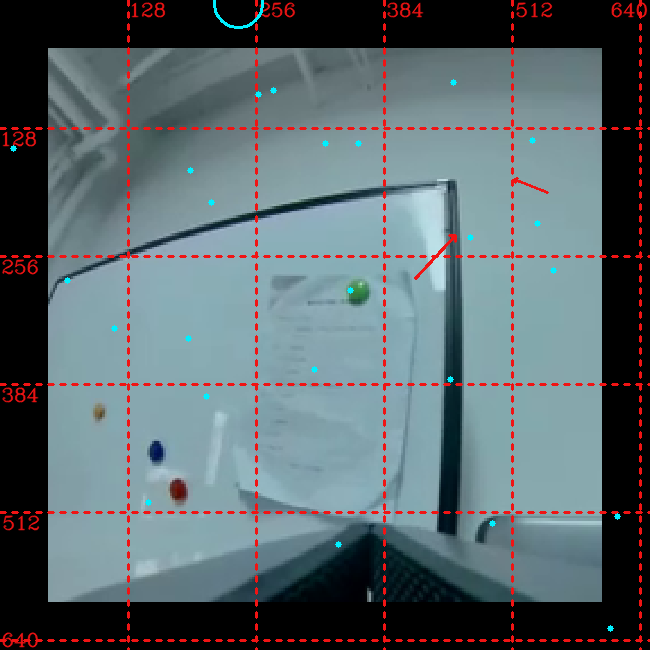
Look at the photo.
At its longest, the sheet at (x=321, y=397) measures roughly 30.2 centimeters.
